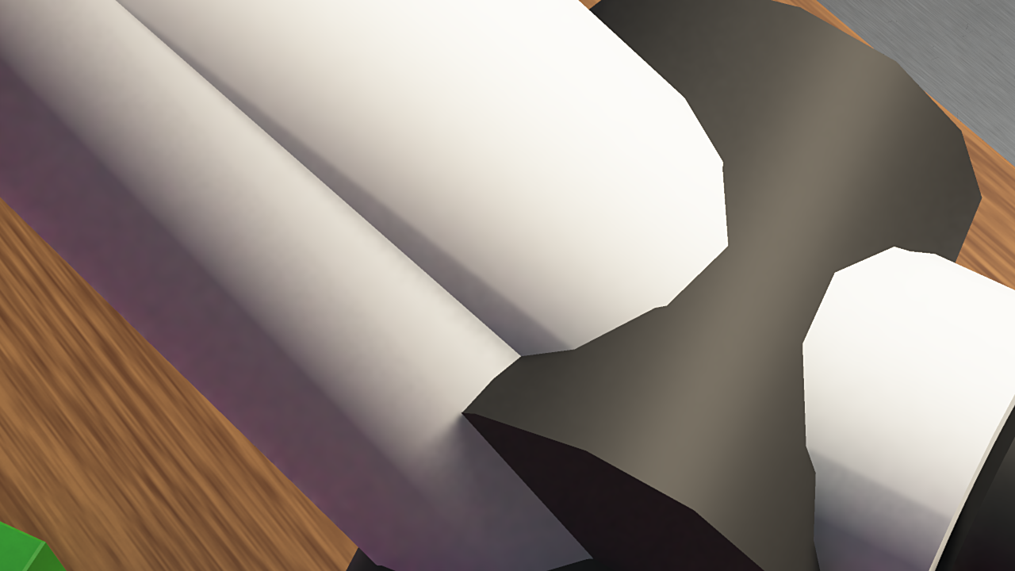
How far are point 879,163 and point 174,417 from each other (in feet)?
1.16

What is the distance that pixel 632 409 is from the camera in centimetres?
39.1

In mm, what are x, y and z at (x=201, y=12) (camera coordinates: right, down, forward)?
(-47, -42, 338)

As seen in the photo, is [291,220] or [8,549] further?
[8,549]

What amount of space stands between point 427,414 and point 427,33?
2.88 inches

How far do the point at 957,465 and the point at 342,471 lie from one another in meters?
0.11

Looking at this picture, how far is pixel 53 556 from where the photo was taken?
0.68m

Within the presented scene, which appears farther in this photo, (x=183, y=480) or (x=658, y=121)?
(x=183, y=480)

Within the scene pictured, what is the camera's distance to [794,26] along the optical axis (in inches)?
16.94

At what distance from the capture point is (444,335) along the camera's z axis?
15.24 inches

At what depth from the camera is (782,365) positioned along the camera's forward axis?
40.4 cm

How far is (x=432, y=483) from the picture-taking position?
40.5 cm

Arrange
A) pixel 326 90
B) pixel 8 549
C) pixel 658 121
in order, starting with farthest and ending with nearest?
pixel 8 549 > pixel 658 121 > pixel 326 90

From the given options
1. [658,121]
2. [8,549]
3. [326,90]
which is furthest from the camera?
[8,549]

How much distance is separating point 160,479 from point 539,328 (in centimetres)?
34.4

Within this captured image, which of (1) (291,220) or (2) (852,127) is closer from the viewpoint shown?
(1) (291,220)

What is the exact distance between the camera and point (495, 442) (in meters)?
0.40

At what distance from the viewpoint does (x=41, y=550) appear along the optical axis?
26.63 inches

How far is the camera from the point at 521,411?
39.2 cm

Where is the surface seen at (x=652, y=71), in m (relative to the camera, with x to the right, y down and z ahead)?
(0.027, -0.041, 0.416)

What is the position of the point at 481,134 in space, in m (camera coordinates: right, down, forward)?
(-0.004, -0.025, 0.369)

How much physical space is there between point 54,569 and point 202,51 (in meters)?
0.38

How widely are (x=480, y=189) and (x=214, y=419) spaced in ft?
1.20
